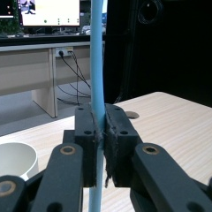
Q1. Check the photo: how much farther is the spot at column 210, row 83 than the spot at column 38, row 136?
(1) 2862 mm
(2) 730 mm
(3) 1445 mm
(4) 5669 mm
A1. (2)

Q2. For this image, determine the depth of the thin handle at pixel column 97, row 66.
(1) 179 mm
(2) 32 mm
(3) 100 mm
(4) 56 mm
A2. (3)

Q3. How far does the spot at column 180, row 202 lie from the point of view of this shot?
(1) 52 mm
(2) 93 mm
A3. (1)

